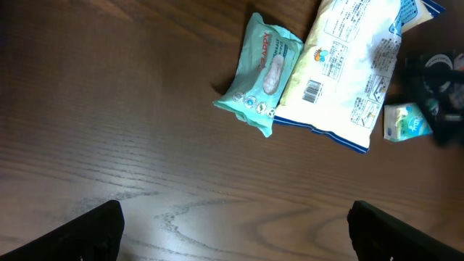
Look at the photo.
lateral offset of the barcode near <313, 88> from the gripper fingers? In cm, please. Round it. For the barcode near <313, 88>: 9 centimeters right.
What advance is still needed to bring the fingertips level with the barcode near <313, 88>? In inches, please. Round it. About 8 inches, forward only.
